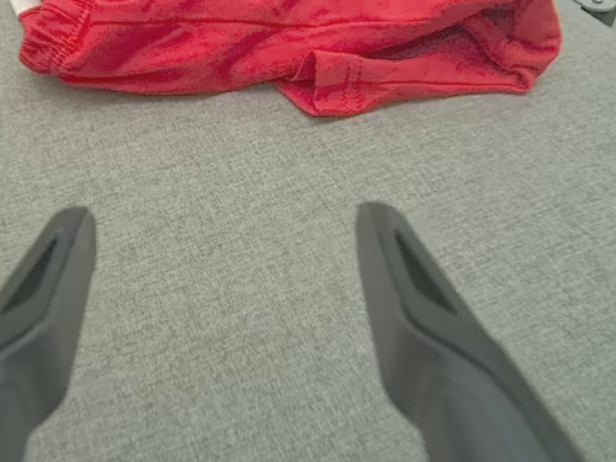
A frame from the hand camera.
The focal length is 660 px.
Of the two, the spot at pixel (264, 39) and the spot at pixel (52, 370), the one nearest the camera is the spot at pixel (52, 370).
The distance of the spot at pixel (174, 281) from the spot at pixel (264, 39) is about 105mm.
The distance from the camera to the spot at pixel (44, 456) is 162mm.
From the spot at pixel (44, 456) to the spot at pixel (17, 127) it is 128mm.
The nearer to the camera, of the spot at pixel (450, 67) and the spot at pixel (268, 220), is the spot at pixel (268, 220).
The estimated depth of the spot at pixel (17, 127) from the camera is 234mm.
